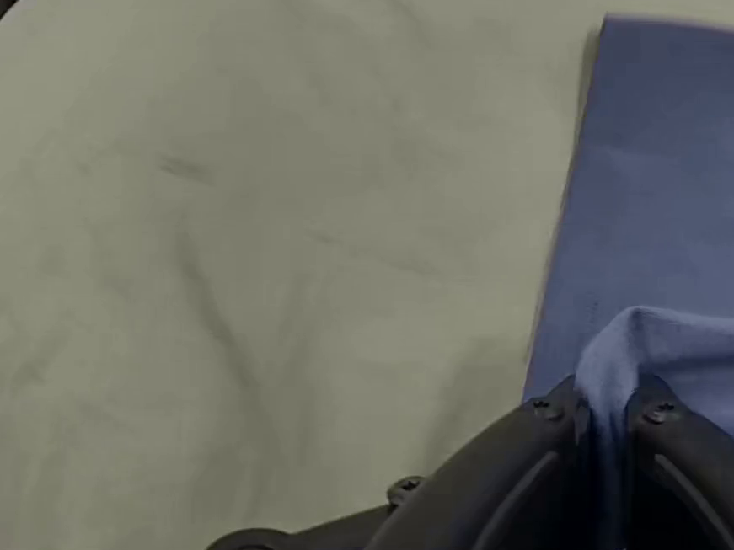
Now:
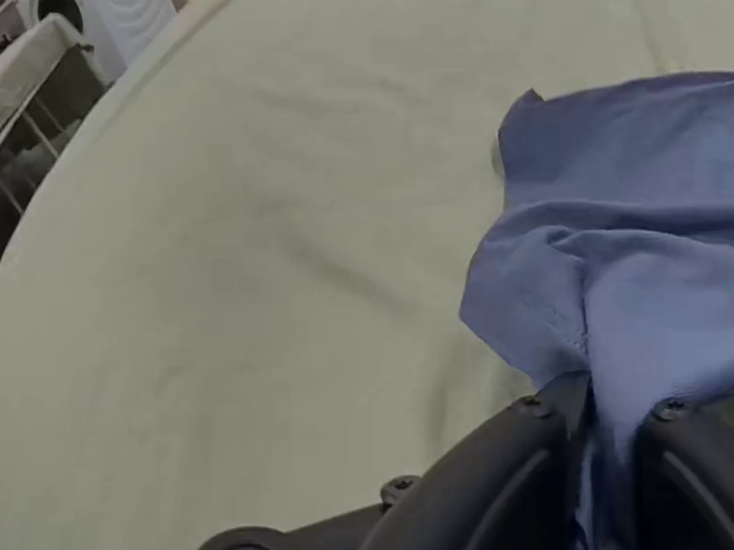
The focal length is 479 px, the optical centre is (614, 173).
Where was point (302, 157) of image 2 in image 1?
[238, 93]
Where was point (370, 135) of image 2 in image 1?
[339, 89]
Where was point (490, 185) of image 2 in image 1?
[494, 274]
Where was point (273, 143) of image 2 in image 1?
[216, 52]
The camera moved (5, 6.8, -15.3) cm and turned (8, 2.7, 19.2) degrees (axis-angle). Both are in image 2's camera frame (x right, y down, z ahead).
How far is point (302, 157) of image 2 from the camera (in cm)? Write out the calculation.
Same point in image 1: (238, 93)
Lens distortion: too large to triangulate
Estimated depth ≈ 34.7 cm
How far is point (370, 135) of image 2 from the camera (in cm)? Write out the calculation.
Same point in image 1: (339, 89)
Lens distortion: too large to triangulate
Estimated depth ≈ 36.2 cm
